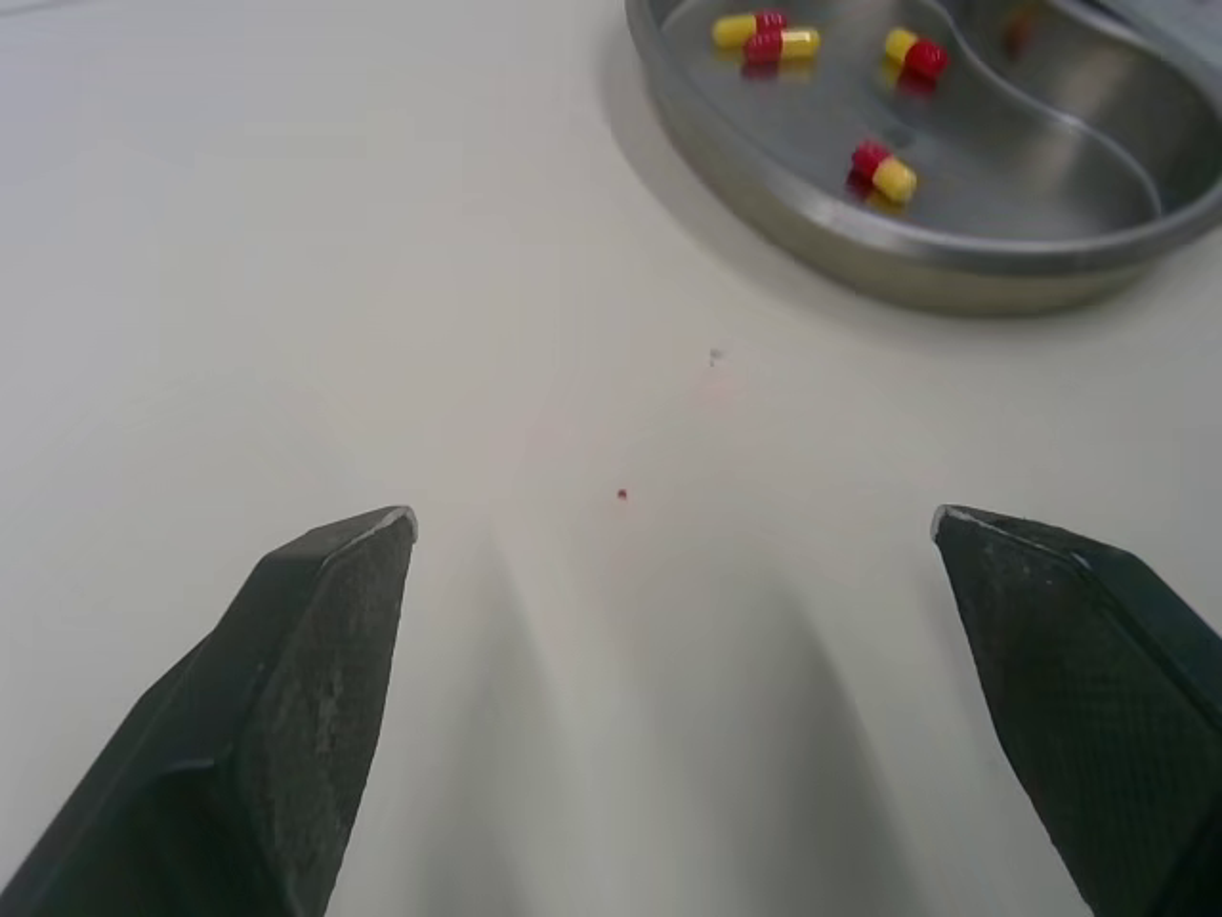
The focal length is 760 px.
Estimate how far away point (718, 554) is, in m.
0.14
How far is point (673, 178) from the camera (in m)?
0.19
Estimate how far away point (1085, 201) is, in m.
0.18
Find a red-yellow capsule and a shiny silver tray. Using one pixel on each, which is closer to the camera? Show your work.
Red-yellow capsule: pixel (791, 42), depth ≈ 22.0 cm
Shiny silver tray: pixel (1062, 148), depth ≈ 19.1 cm
Comparison: 19.1 < 22.0
Closer to the camera: shiny silver tray
